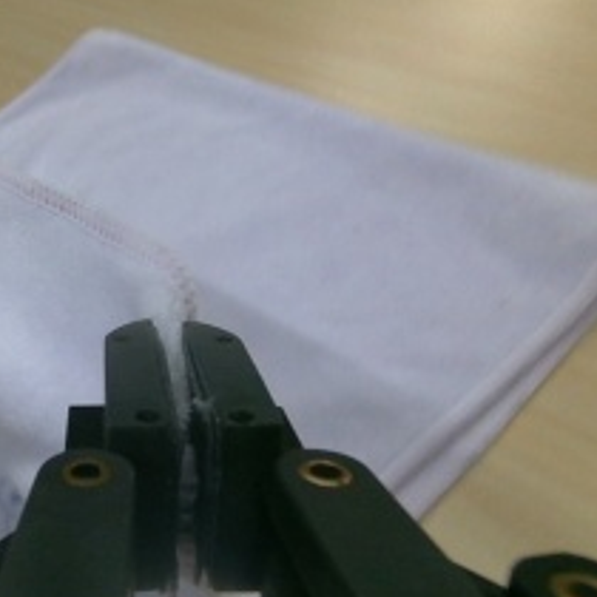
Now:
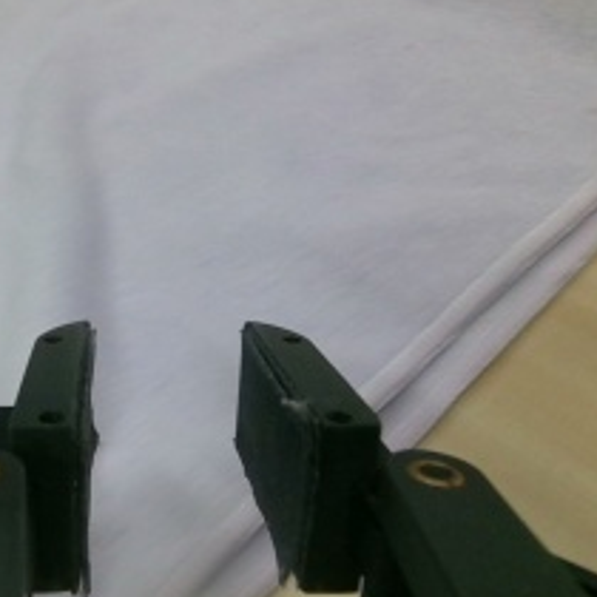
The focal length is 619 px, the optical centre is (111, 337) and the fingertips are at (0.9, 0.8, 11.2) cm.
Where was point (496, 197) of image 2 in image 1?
[417, 381]
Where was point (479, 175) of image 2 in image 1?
[406, 359]
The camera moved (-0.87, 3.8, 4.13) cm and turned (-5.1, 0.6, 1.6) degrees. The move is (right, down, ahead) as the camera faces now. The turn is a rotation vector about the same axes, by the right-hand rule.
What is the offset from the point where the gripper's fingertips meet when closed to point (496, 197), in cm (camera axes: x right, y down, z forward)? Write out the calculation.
Match in image 1: (417, 381)
Lens distortion: small
Without the rotation = (417, 381) rotated by (5.1, -0.6, -1.6) degrees = (409, 317)
Disparity in y = 317 − 197 = 120 px
Pixels from centre = 317 − 337 = -20 px
Depth = (focal length × move down − pixels from centre × move ahead) / disparity = (619 × 3.8 − (-20) × 4.13) / 120 = (2352.2 − (-82.6)) / 120 = 2434.8 / 120 = 20.3 cm
Right of the camera = (x − centre x) × depth / focal length = (496 − 111) × 20.3 / 619 = 12.6 cm
Down from the camera = (y − centre y) × depth / focal length = (197 − 337) × 20.3 / 619 = -4.6 cm
Offset = (right, down, depth) − fingertips = (12.6, -4.6, 20.3) − (0.9, 0.8, 11.2) = (11.7, -5.4, 9.1) cm
Is that point where the fingertips would close? no
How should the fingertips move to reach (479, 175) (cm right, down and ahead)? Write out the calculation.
Match in image 1: (406, 359)
Lens distortion: small
Without the rotation = (406, 359) rotated by (5.1, -0.6, -1.6) degrees = (398, 296)
Disparity in y = 296 − 175 = 121 px
Pixels from centre = 296 − 337 = -41 px
Depth = (focal length × move down − pixels from centre × move ahead) / disparity = (619 × 3.8 − (-41) × 4.13) / 121 = (2352.2 − (-169.33)) / 121 = 2521.53 / 121 = 20.8 cm
Right of the camera = (x − centre x) × depth / focal length = (479 − 111) × 20.8 / 619 = 12.4 cm
Down from the camera = (y − centre y) × depth / focal length = (175 − 337) × 20.8 / 619 = -5.4 cm
Offset = (right, down, depth) − fingertips = (12.4, -5.4, 20.8) − (0.9, 0.8, 11.2) = (11.5, -6.2, 9.6) cm
Is that point where the fingertips would close? no
